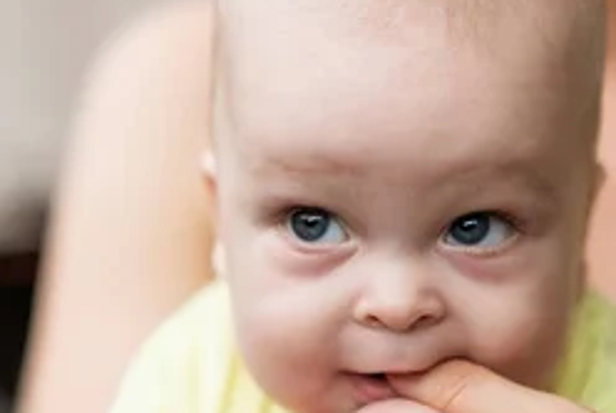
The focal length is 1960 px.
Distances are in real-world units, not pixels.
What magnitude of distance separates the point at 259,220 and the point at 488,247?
0.09 metres

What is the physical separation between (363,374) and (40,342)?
45cm

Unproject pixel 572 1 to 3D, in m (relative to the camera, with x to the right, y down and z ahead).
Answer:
(0.10, -0.08, 0.75)

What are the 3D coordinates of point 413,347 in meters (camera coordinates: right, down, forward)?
(0.04, 0.05, 0.75)

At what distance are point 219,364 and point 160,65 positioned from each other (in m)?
0.39

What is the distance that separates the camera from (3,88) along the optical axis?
4022 millimetres

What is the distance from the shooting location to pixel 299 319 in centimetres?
76

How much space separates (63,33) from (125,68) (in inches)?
111

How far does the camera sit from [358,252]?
0.74 metres

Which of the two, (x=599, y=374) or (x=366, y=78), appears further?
(x=599, y=374)

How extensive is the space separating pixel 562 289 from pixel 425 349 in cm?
6

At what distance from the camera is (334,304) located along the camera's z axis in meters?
0.75

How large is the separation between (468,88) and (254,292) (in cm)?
12

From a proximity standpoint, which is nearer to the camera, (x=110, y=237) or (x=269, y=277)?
(x=269, y=277)

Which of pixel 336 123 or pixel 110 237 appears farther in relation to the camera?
pixel 110 237

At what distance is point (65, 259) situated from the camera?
3.87ft

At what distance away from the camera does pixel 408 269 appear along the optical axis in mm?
736

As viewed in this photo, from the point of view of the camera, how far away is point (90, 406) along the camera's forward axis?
1.07 meters

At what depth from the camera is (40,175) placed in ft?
13.1

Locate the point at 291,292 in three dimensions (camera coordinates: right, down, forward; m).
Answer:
(-0.01, 0.03, 0.76)

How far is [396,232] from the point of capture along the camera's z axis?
737 mm

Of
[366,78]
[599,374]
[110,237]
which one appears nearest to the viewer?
[366,78]

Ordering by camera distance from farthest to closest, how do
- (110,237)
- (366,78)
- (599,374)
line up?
(110,237), (599,374), (366,78)
